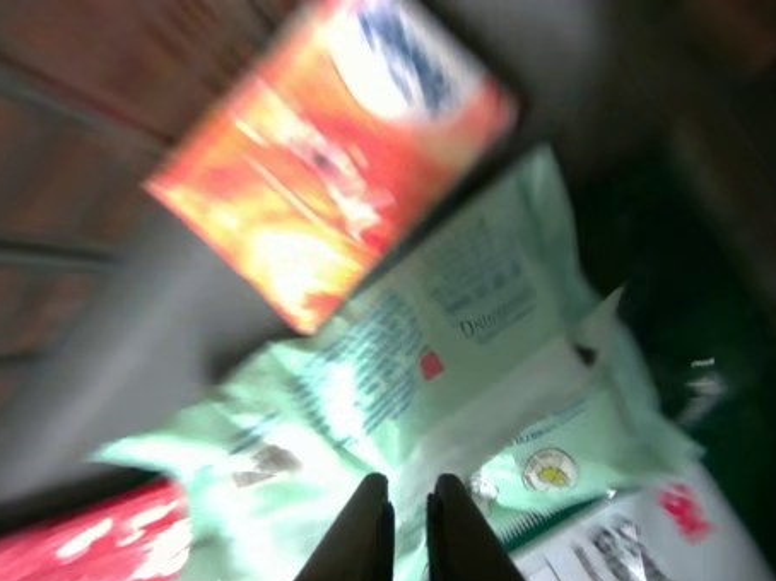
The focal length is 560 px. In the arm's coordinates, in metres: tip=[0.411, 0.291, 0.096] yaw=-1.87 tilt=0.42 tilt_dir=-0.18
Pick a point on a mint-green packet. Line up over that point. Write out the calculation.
Mint-green packet: at (440, 366)
Spot straight below the gripper: (408, 443)
Gap right in the image ≈ 0.008 m
Gap up in the image ≈ 0.018 m
Image right, in the arm's axes = (cos(yaw), sin(yaw)) = (cos(-1.87), sin(-1.87)) = (-0.295, -0.956)
Image up, in the arm's axes = (-sin(yaw), cos(yaw)) = (0.956, -0.295)
Move = gap right × image right + gap up × image up = 0.008 × (-0.295, -0.956) + 0.018 × (0.956, -0.295) = (0.015, -0.013) m
Goal = tip + move = (0.411, 0.291) + (0.015, -0.013) = (0.426, 0.278) m
Length of the move = √(0.015² + (-0.013)²) = 0.01985 m
Already lined up (within 0.02 m)? 0.01985 < 0.02, so yes
